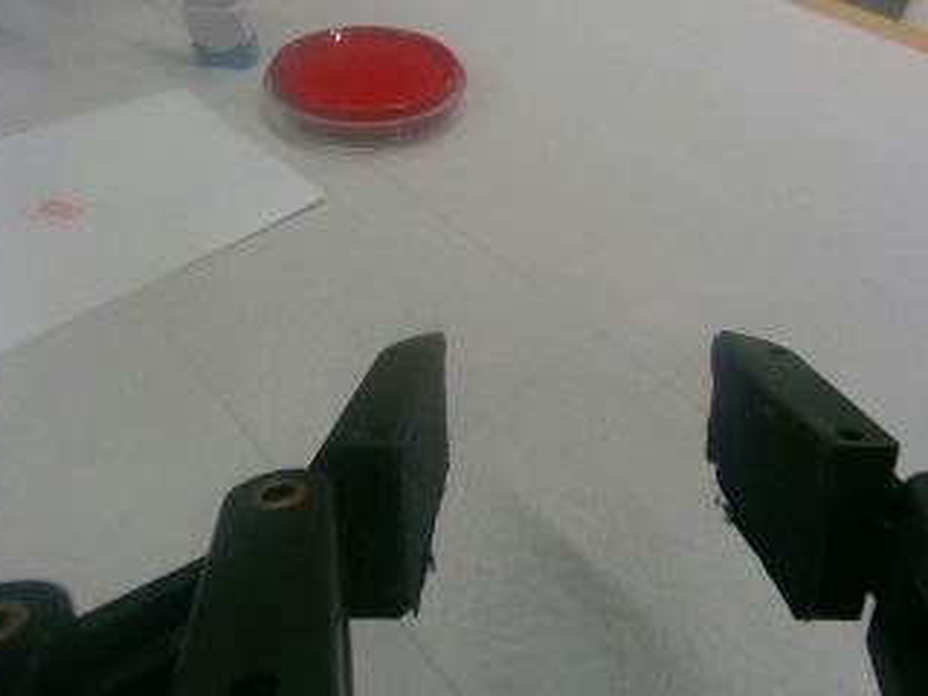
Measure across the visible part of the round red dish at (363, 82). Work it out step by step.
Real size ≈ 7.4 cm
Opposite edges: (268, 84), (462, 84)
Size in pixels = 462 - 268 = 194 px
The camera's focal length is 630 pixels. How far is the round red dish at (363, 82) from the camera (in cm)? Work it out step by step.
Depth = focal length * real size / size in pixels = 630 * 7.4 / 194 = 24.0 cm
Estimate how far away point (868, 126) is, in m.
0.28
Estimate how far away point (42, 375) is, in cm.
16.1
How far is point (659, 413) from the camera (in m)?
0.17
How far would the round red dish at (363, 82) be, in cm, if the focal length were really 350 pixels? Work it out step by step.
Depth = focal length * real size / size in pixels = 350 * 7.4 / 194 = 13.4 cm
